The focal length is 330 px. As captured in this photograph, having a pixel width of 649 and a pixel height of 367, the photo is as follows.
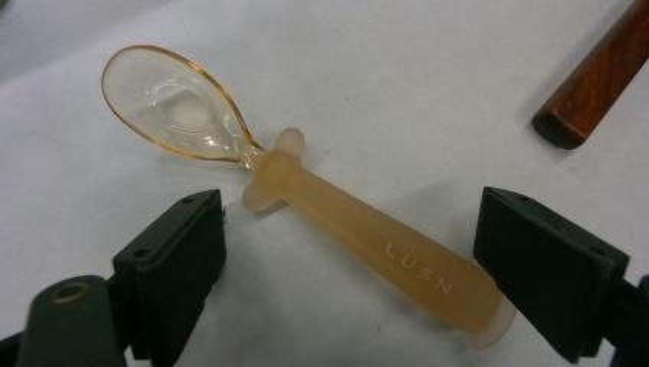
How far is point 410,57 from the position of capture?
4.63 inches

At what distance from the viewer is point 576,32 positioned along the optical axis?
12.3 cm

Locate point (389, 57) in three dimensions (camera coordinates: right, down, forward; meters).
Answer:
(0.023, -0.045, 0.117)

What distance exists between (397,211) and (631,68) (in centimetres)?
9.2

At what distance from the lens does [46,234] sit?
100mm

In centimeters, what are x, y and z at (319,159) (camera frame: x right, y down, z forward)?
(-0.2, -0.8, 10.8)

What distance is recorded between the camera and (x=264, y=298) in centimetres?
9.9

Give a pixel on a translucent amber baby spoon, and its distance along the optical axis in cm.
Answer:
[322, 199], 9.7 cm

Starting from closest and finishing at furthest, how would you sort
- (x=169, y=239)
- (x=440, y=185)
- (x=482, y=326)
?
(x=169, y=239), (x=482, y=326), (x=440, y=185)

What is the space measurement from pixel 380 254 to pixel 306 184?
29 millimetres

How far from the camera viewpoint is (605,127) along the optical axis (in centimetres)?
11.5

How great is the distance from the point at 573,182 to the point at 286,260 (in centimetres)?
9.9

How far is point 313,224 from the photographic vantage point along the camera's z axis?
4.10 inches

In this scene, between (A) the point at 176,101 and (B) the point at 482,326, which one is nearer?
(B) the point at 482,326

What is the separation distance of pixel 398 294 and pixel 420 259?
0.059 feet

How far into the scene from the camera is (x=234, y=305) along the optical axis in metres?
0.098

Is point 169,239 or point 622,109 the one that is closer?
point 169,239

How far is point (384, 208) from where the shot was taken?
0.106 meters
